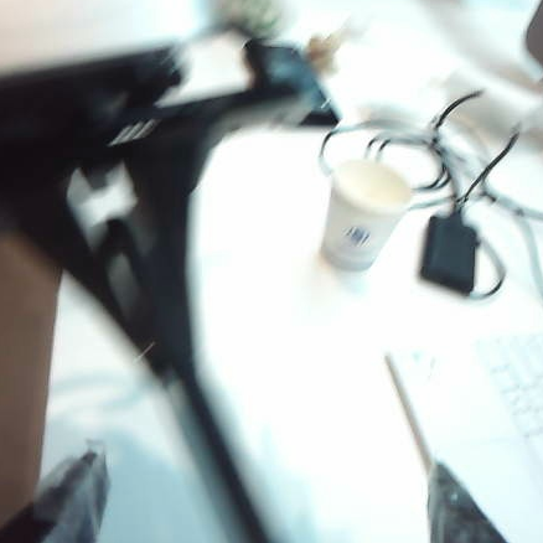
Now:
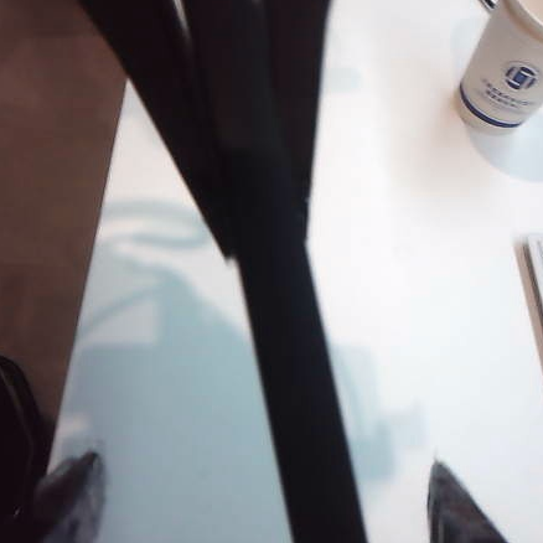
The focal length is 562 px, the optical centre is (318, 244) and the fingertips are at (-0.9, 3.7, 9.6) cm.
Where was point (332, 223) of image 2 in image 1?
[237, 360]
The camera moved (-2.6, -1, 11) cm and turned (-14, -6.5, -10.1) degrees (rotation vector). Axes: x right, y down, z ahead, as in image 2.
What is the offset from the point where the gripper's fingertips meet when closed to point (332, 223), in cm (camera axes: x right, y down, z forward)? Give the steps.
In image 1: (237, 360)
Lens distortion: small
With the camera's turn undone = (237, 360) rotated by (14, 6.5, 10.1) degrees = (296, 211)
Shift in x = 296 - 332 = -36 px
Pixels from centre = 296 - 318 = -22 px
Depth = (focal length * move right - pixels from centre * move ahead) / shift = (562 * (-2.6) - (-22) * 11) / (-36) = (-1461.2 - (-242)) / (-36) = -1219.2 / (-36) = 33.9 cm
Right of the camera = (x - centre x) * depth / focal length = (332 - 318) * 33.9 / 562 = 0.8 cm
Down from the camera = (y - centre y) * depth / focal length = (223 - 244) * 33.9 / 562 = -1.3 cm
From the fingertips = (right, down, depth) - fingertips = (0.8, -1.3, 33.9) - (-0.9, 3.7, 9.6) = (1.7, -5.0, 24.3) cm
Between the fingers? no
